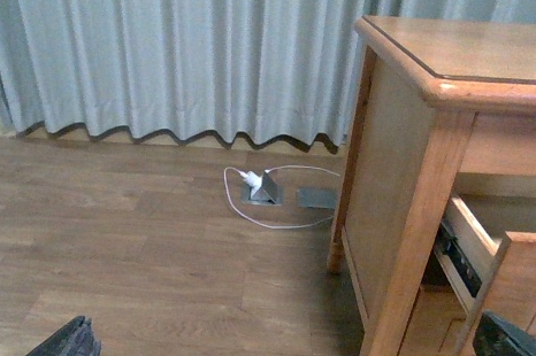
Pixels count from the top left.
From the wrist camera view, is the drawer @ (x=520, y=258) on the gripper's left side?
=> no
Give the along-axis distance from the fingertip plane to the drawer @ (x=520, y=258). Use meters. Roughly is fine. Leave out the unit.
=> 0.23
